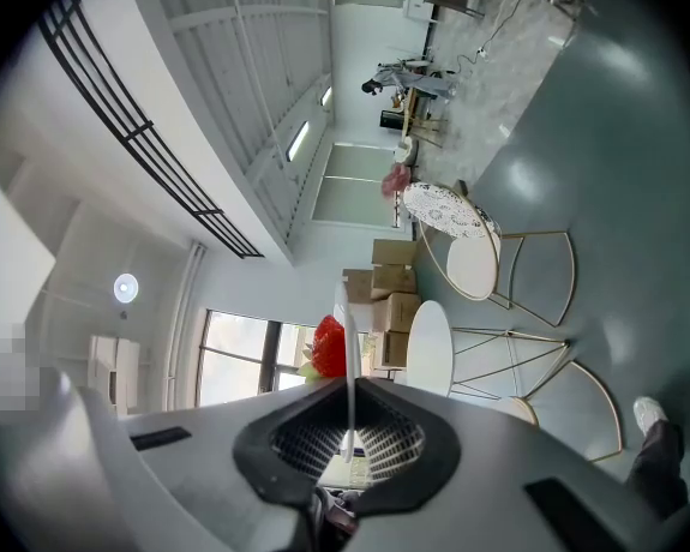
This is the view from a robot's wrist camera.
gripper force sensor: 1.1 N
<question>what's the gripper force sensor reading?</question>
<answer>1.1 N</answer>
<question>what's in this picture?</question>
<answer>a gripper's jaws hold something thin and white with a red strawberry next to it, in a big bright room that appears turned sideways.</answer>
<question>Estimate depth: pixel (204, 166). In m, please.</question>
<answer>1.40 m</answer>
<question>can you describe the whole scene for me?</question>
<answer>it's a wide fisheye view, turned on its side, of a large room with white walls, a high ceiling and a shiny grey-green floor. a gripper with dark jaws is up close with a strawberry by it, and behind it are a round white table, a chair with thin gold-coloured legs and some stacked cardboard boxes. someone's shoe shows near the edge, and there's another person farther back.</answer>
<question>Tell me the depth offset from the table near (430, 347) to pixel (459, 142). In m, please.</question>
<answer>1.35 m</answer>
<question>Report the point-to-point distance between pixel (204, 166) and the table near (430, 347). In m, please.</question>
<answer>2.33 m</answer>
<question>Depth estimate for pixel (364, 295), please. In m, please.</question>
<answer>3.18 m</answer>
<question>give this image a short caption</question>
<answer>gripper and strawberry in a bright room</answer>
